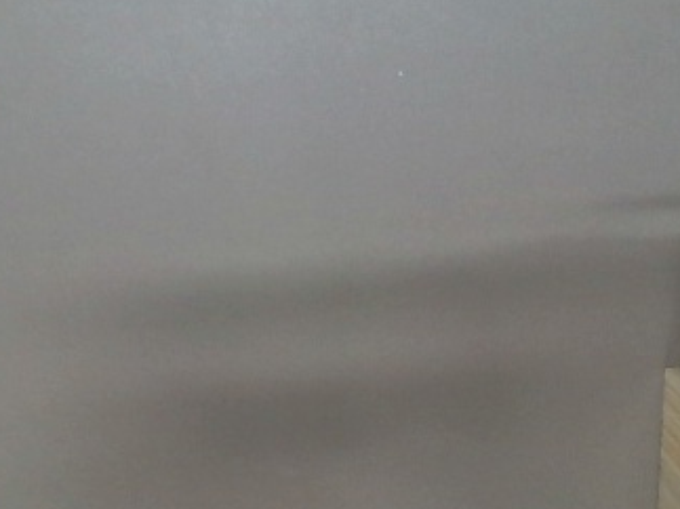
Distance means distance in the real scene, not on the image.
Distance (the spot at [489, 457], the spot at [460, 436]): 1 in.
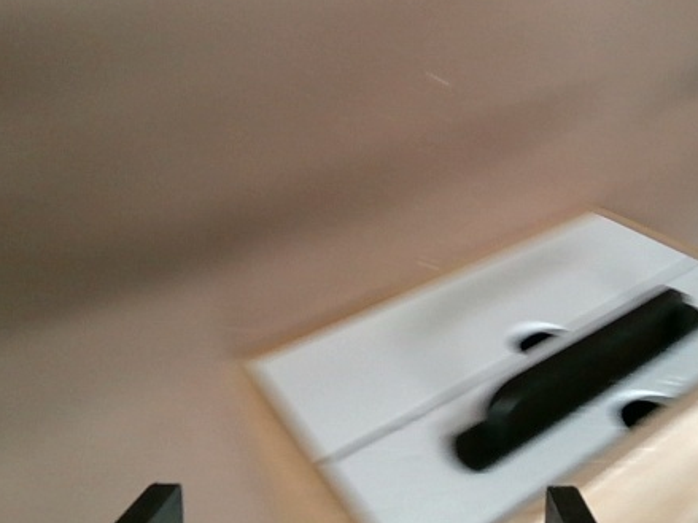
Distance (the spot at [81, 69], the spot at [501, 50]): 10 in.
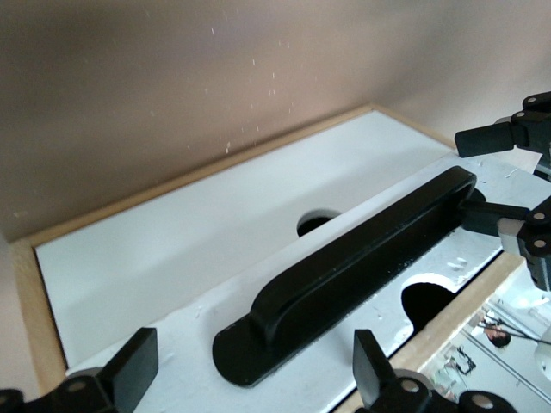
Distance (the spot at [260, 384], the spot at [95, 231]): 7 in.
